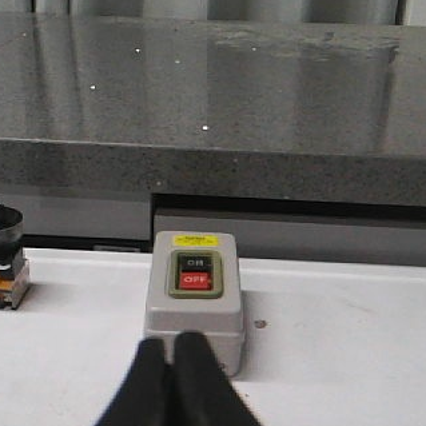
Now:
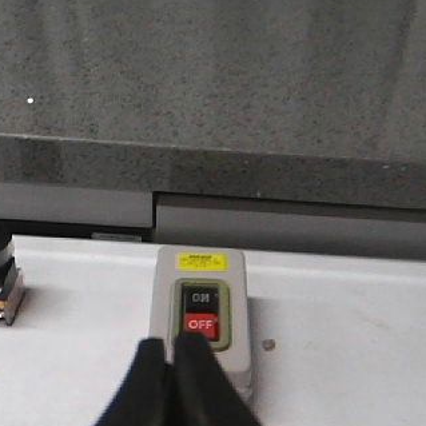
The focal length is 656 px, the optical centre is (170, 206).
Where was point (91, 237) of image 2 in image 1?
[93, 248]
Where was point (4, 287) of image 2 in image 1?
[12, 266]
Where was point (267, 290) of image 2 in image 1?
[258, 285]
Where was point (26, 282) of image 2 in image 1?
[31, 278]
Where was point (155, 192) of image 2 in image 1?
[153, 196]
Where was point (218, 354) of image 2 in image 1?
[211, 302]
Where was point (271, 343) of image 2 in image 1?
[263, 323]
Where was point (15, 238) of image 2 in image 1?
[22, 247]
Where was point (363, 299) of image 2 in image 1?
[351, 291]
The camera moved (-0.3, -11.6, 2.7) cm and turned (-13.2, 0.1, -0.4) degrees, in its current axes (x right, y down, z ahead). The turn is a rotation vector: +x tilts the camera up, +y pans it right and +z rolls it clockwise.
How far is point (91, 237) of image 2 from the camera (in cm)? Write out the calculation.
In image 1: (93, 248)
Lens distortion: small
Without the rotation = (93, 248) rotated by (13.2, -0.1, 0.4) degrees = (91, 95)
Shift in y = 95 − 237 = -142 px
Pixels from centre = 95 − 206 = -111 px
Depth = (focal length × move down − pixels from centre × move ahead) / shift = (656 × (-11.6) − (-111) × 2.7) / (-142) = (-7609.6 − (-299.7)) / (-142) = -7309.9 / (-142) = 51.5 cm
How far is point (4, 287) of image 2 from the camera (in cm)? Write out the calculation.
In image 1: (12, 266)
Lens distortion: small
Without the rotation = (12, 266) rotated by (13.2, -0.1, 0.4) degrees = (10, 113)
Shift in y = 113 − 287 = -174 px
Pixels from centre = 113 − 206 = -93 px
Depth = (focal length × move down − pixels from centre × move ahead) / shift = (656 × (-11.6) − (-93) × 2.7) / (-174) = (-7609.6 − (-251.1)) / (-174) = -7358.5 / (-174) = 42.3 cm
